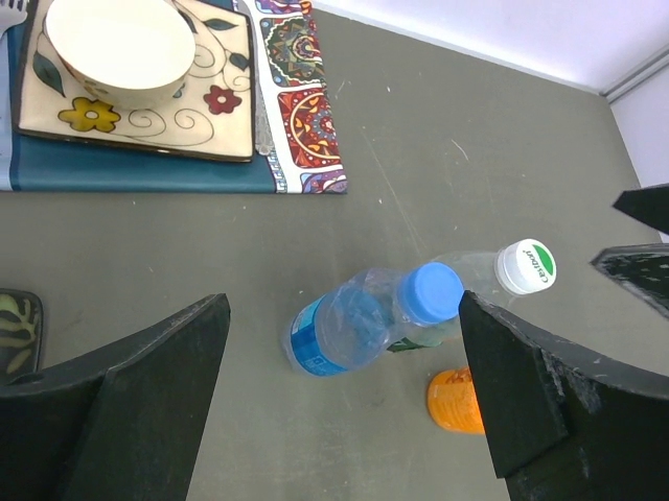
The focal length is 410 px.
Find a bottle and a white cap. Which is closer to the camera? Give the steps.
Bottle: pixel (347, 328), depth ≈ 26.7 cm
White cap: pixel (526, 265), depth ≈ 23.9 cm
Comparison: 23.9 < 26.7
Closer: white cap
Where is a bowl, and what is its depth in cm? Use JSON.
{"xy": [129, 49], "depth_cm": 35.7}
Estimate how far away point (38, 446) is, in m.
0.06
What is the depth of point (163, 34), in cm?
37.7
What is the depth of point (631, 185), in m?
0.77
